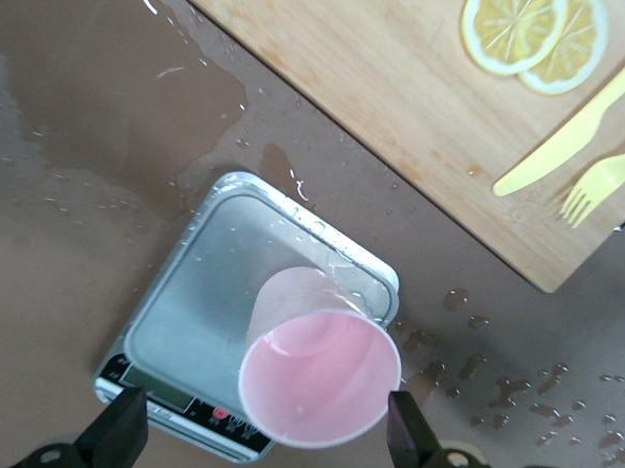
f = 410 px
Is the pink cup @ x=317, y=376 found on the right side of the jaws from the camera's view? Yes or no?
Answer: Yes.
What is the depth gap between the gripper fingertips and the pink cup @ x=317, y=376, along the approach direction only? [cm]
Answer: Estimated 8.5 centimetres.
